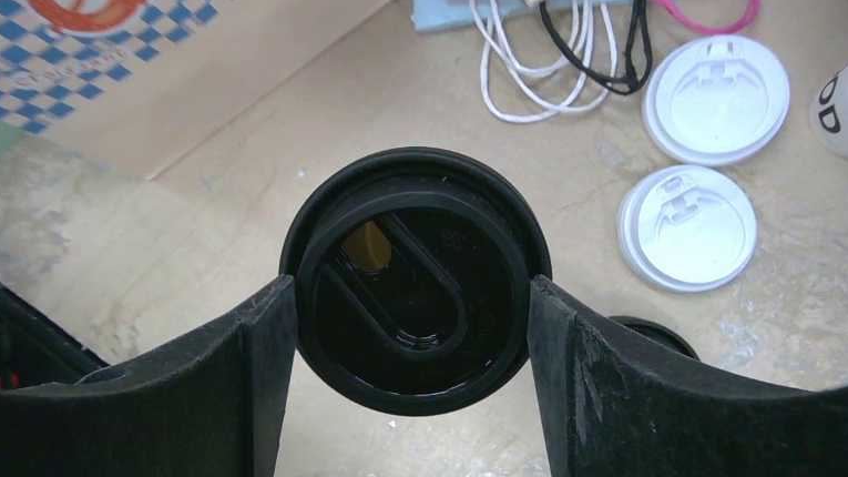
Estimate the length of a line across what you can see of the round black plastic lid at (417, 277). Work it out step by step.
Actual size ~ 8.7 cm
Opposite edges: (388, 151), (449, 411)
Apparent size = sqrt((449 - 388)**2 + (411 - 151)**2) = 267 px
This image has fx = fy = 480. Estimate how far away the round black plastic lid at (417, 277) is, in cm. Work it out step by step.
Distance = focal length * actual size / apparent size = 480 * 8.7 / 267 = 15.6 cm
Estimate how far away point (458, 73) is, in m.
0.39
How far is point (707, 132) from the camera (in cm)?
32.8
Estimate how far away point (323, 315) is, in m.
0.15
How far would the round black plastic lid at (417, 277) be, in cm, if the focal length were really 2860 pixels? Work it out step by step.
Distance = focal length * actual size / apparent size = 2860 * 8.7 / 267 = 93.2 cm
